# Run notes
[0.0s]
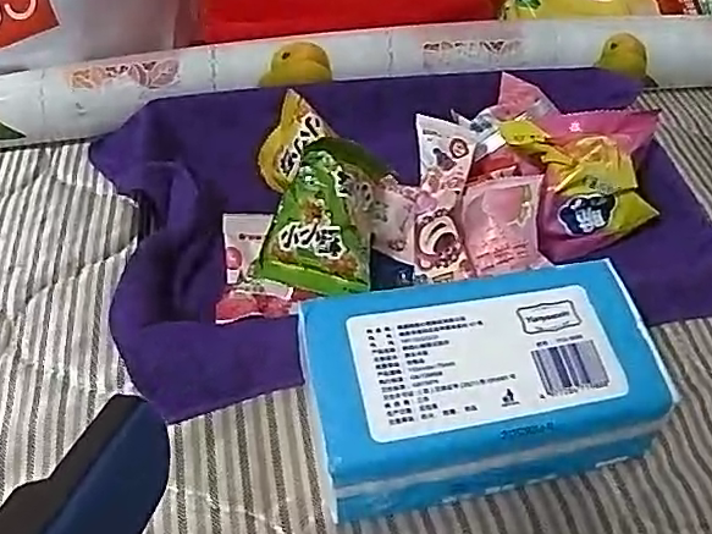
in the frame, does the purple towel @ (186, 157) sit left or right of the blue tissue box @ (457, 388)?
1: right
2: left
2: left
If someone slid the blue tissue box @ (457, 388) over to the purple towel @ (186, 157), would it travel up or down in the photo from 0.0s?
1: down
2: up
2: up
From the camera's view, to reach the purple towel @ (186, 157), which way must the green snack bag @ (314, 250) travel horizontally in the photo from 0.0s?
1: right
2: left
2: left
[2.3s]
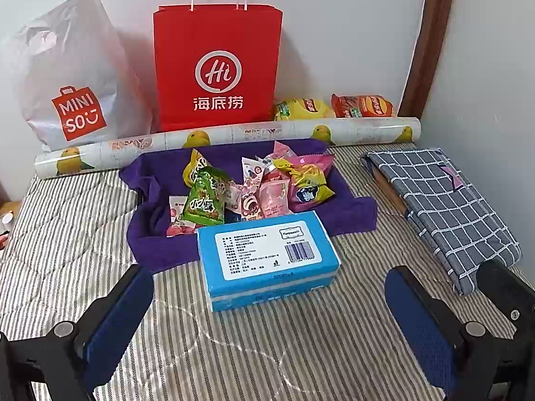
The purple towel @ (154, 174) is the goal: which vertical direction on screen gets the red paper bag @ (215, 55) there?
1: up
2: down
2: down
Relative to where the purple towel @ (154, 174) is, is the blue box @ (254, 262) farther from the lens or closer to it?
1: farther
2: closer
2: closer
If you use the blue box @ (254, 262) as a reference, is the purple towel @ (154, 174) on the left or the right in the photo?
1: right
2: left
2: left
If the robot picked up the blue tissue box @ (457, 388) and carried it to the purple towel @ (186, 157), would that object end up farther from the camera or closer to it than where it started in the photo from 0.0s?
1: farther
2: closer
1: farther
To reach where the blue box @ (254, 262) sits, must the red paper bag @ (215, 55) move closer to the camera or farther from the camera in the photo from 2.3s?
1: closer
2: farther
1: closer
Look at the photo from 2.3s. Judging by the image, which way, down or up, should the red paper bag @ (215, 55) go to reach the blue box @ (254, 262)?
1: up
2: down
2: down
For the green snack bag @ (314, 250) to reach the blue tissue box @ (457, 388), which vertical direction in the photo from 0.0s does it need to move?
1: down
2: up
1: down
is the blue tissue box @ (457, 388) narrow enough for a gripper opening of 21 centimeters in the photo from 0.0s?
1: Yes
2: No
1: Yes
